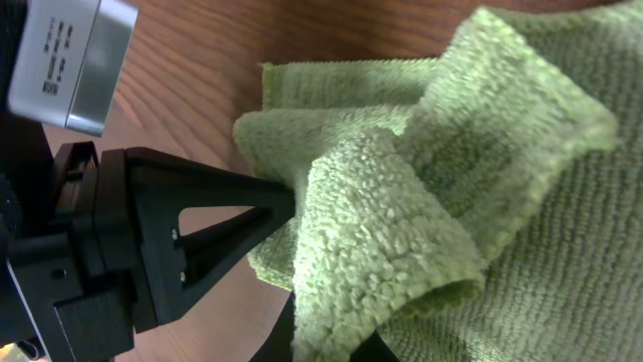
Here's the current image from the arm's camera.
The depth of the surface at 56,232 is 97mm.
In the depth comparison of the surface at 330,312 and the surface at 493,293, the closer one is the surface at 330,312.
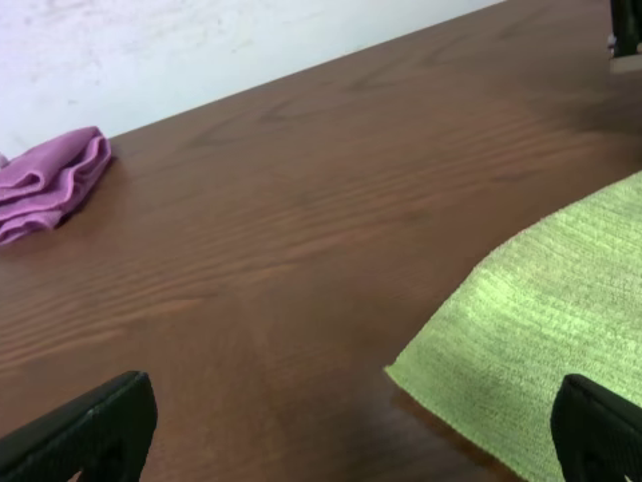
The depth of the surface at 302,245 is 341mm.
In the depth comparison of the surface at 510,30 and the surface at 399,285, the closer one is the surface at 399,285.
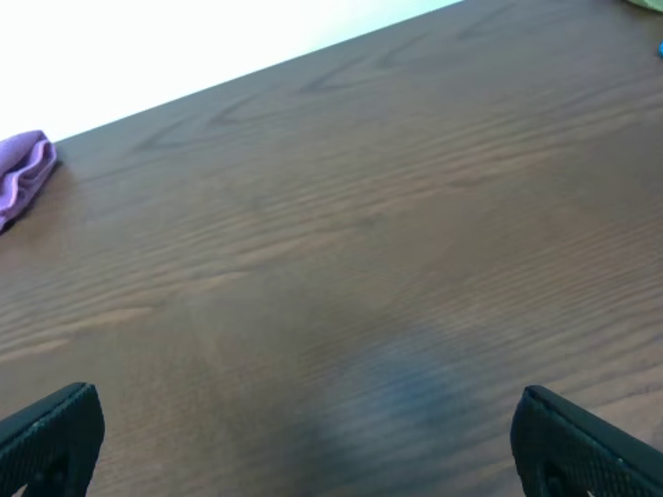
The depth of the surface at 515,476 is 204mm.
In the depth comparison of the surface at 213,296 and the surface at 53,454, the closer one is the surface at 53,454.
